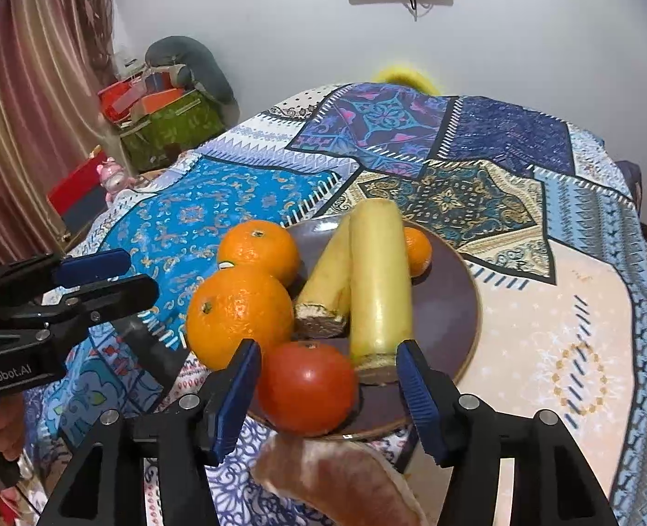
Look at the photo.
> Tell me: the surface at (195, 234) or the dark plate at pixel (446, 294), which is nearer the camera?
The dark plate at pixel (446, 294).
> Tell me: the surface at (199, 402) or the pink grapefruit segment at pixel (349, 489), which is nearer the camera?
The surface at (199, 402).
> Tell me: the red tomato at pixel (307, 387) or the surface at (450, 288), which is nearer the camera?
The red tomato at pixel (307, 387).
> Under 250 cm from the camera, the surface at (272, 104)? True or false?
True.
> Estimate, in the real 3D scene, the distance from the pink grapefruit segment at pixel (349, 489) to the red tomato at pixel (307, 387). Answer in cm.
5.7 cm.
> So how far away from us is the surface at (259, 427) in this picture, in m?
0.154 m.
